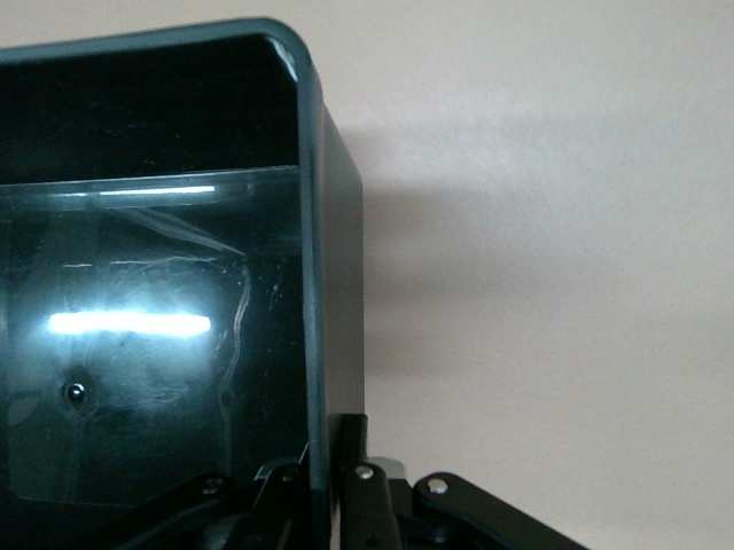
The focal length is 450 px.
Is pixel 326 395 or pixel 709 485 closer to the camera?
pixel 326 395

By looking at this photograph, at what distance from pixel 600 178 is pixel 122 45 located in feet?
0.777

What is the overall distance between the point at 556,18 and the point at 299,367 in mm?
233

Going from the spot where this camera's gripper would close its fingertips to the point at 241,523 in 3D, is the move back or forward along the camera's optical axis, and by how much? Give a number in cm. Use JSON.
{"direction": "back", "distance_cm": 7.2}

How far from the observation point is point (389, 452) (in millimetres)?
290

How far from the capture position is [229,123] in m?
0.161

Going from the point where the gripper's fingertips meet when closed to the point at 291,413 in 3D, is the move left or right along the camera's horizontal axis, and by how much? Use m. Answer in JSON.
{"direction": "left", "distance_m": 0.031}

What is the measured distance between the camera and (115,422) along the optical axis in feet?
0.825

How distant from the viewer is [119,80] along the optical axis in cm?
12.3

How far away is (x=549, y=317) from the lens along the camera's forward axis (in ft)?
0.867

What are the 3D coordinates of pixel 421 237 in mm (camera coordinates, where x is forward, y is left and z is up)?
(264, -31, 23)

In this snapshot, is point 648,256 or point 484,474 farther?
point 484,474

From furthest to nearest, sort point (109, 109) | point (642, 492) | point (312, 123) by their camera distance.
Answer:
point (642, 492) → point (109, 109) → point (312, 123)

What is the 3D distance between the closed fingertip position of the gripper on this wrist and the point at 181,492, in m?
0.066

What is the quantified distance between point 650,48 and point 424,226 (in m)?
0.152

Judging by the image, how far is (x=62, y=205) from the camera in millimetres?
250

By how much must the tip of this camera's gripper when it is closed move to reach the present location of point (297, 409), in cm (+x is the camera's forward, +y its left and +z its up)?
(7.2, 2.8, -1.1)

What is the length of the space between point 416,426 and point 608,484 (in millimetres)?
126

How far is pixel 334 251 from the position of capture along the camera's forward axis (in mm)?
130

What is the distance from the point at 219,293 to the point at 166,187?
0.065 m

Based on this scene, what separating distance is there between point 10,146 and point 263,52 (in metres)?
0.140

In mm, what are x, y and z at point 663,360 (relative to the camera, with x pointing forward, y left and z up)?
(262, -175, -50)

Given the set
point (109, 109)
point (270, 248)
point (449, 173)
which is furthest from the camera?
point (449, 173)

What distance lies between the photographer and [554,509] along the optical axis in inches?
11.18

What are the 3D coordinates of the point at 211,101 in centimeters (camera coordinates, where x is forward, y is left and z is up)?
(14.0, 5.0, 5.6)

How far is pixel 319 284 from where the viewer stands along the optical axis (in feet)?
0.362
